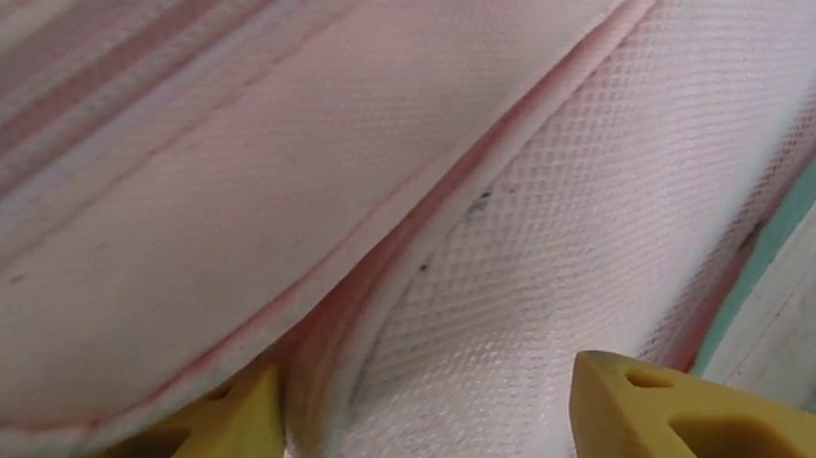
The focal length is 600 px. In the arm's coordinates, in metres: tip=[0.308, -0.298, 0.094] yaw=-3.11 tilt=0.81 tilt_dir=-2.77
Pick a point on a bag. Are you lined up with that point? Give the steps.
Bag: pixel (515, 257)
Going straight down, the gripper lands at: (423, 380)
Gap right in the image ≈ 0.015 m
Gap up in the image ≈ 0.019 m
Image right, in the arm's axes = (cos(yaw), sin(yaw)) = (cos(-3.11), sin(-3.11)) = (-1.000, -0.032)
Image up, in the arm's axes = (-sin(yaw), cos(yaw)) = (0.032, -1.000)
Move = gap right × image right + gap up × image up = 0.015 × (-1.000, -0.032) + 0.019 × (0.032, -1.000) = (-0.014, -0.019) m
Target = tip + move = (0.308, -0.298) + (-0.014, -0.019) = (0.294, -0.317) m
Distance to move = √((-0.014)² + (-0.019)²) = 0.024 m
Lined up (within 0.02 m)? 0.024 ≥ 0.02, so no
